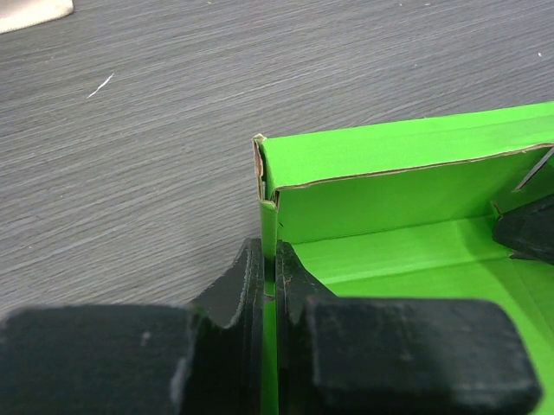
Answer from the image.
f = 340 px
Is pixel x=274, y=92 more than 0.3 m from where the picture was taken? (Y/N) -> N
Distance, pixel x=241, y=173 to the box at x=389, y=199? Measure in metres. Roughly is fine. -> 0.09 m
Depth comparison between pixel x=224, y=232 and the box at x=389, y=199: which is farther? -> pixel x=224, y=232
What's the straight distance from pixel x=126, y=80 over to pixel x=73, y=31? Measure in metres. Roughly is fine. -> 0.07 m
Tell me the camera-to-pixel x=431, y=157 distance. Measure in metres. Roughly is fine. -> 0.10 m
